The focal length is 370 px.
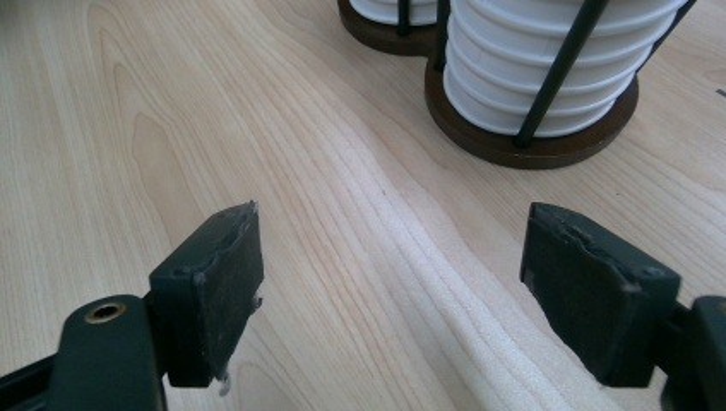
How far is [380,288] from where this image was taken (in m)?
0.165

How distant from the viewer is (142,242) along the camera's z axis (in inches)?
7.49

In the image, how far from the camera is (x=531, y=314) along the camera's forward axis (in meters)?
0.153

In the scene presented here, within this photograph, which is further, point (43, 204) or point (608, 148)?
point (43, 204)

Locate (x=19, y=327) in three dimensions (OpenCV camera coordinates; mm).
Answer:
(-163, 58, 176)

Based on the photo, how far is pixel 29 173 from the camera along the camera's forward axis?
0.726ft

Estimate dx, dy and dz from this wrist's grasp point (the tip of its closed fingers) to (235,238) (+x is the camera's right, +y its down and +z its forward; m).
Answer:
(-0.036, 0.001, -0.033)

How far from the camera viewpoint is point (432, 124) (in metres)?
0.205

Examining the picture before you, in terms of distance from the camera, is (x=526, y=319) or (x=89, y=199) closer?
(x=526, y=319)

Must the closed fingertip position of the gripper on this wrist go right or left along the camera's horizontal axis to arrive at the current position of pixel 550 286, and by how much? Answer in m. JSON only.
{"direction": "right", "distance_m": 0.035}

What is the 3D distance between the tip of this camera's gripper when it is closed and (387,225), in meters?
0.067

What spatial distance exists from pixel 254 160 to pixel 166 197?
5.1 cm

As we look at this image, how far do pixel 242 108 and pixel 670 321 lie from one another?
221 mm

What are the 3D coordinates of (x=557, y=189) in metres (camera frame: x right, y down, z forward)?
(0.094, -0.008, 0.178)

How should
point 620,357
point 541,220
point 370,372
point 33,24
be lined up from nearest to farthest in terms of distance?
1. point 620,357
2. point 541,220
3. point 370,372
4. point 33,24

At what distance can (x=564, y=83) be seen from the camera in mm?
146

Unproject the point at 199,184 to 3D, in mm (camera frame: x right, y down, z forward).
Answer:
(-89, -12, 203)

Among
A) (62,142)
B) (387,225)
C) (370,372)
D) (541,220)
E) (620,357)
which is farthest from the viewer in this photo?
(62,142)

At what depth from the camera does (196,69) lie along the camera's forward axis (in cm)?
24.8

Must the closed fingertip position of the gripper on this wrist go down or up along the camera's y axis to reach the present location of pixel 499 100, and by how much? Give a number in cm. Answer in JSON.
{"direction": "up", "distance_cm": 5.3}

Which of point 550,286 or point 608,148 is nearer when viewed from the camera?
point 550,286

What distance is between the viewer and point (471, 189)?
183 millimetres

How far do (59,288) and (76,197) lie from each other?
5.3 centimetres

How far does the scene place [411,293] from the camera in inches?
6.40

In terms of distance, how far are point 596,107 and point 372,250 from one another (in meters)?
0.117

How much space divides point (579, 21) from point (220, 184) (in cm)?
17.5

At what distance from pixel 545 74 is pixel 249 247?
0.128 metres
